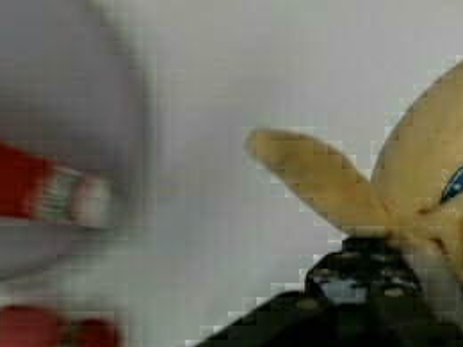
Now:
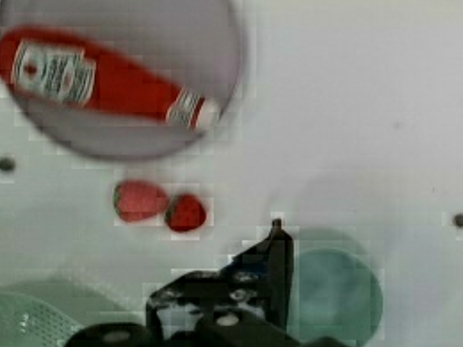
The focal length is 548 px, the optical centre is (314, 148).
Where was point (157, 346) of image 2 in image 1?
on the gripper
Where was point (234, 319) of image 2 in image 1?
on the gripper
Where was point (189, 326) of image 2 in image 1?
on the gripper
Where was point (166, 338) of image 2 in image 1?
on the gripper
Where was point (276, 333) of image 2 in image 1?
on the gripper
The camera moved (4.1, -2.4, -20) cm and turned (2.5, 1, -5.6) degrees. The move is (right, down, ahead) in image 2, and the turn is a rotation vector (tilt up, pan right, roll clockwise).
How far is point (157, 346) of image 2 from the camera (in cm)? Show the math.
Match in image 1: it moves with the camera, so can't triangulate
Estimated depth ≈ 9.7 cm
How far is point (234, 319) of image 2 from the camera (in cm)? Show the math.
Match in image 1: it moves with the camera, so can't triangulate
Estimated depth ≈ 10.2 cm
